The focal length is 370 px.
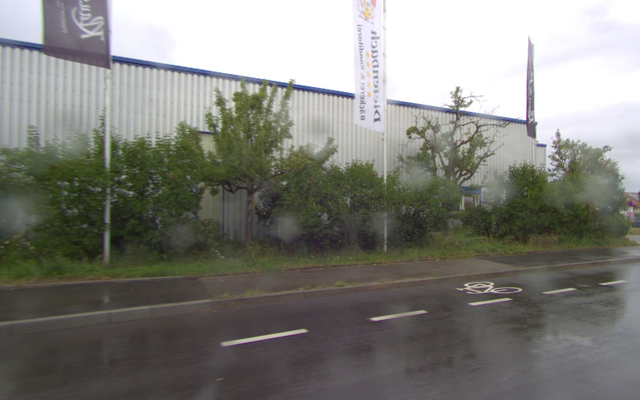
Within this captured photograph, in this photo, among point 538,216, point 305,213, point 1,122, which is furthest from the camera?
point 538,216

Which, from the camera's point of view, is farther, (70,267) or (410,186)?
(410,186)

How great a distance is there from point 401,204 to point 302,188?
4.68m

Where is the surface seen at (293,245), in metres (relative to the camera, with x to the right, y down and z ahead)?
(-0.82, 1.33, 11.19)

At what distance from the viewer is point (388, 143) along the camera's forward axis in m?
15.4

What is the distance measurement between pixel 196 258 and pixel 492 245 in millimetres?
9025

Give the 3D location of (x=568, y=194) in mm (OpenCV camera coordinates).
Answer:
(9521, -204, 13914)

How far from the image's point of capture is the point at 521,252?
37.8 feet

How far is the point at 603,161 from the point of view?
24.9 metres

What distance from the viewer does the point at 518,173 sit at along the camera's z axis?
14.0 metres

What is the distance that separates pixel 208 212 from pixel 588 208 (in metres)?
15.4

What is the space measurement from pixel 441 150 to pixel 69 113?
12.7 metres

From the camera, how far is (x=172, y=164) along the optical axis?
7964 millimetres

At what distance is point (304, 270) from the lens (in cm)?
822

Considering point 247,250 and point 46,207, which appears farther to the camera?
point 247,250

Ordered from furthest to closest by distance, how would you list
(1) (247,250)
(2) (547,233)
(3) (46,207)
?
(2) (547,233)
(1) (247,250)
(3) (46,207)

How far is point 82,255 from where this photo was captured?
27.0 feet

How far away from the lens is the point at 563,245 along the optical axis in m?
13.3

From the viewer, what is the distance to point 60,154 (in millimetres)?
7291

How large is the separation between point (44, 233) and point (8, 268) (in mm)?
2076

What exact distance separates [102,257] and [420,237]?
9391mm

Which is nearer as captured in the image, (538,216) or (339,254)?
(339,254)

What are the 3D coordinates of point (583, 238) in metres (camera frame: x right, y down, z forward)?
(10.62, 1.50, 14.58)
